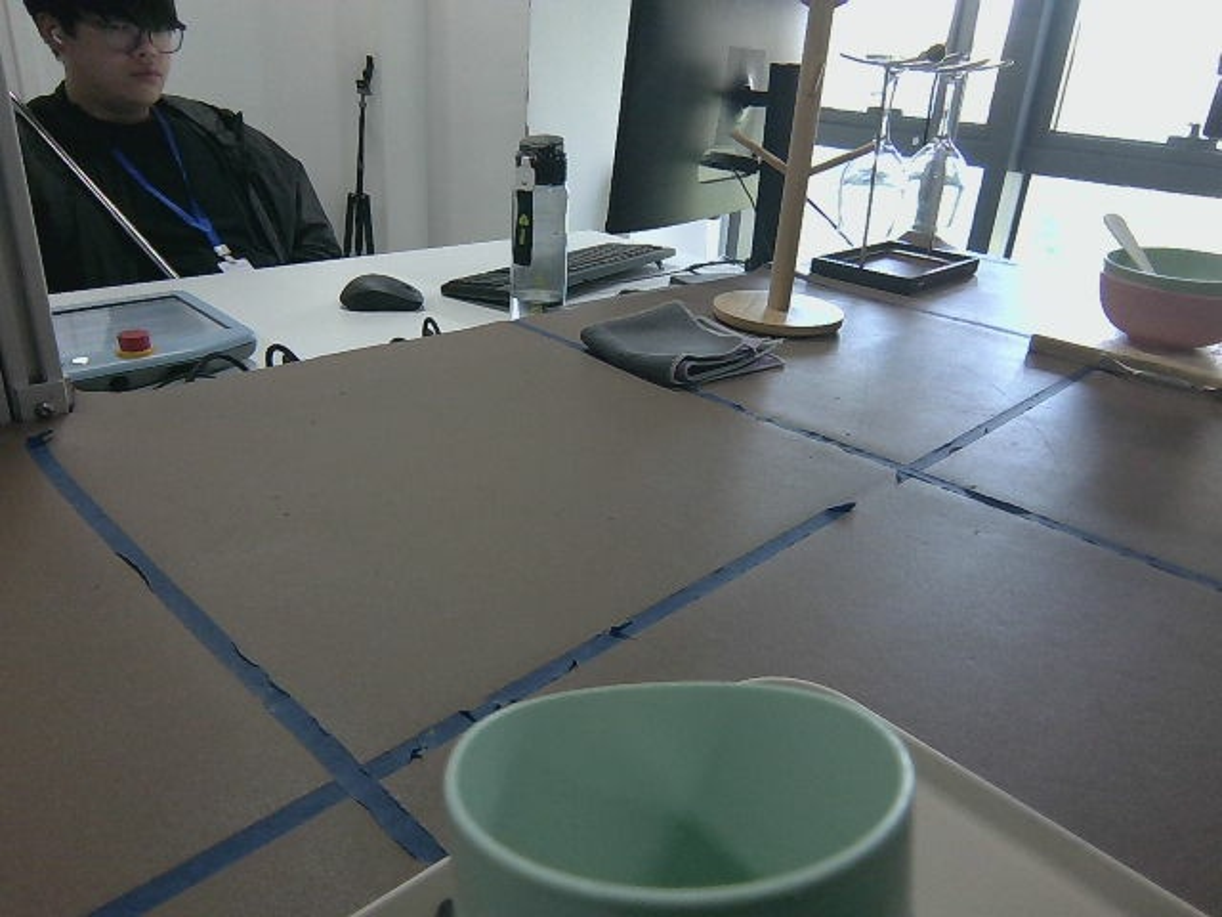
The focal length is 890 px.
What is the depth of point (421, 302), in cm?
118.9
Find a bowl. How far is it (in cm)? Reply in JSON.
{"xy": [1169, 310], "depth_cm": 76.7}
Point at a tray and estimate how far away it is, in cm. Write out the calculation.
Location: (892, 266)
Edges: (825, 254), (966, 278)
Size in pixels = √((966 − 825)² + (278 − 254)²) = 143 px
Physical size ≈ 17.9 cm
Distance from the camera = focal length × physical size / size in pixels = 890 × 17.9 / 143 = 111.4 cm
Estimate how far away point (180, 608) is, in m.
0.380
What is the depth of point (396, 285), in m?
1.193
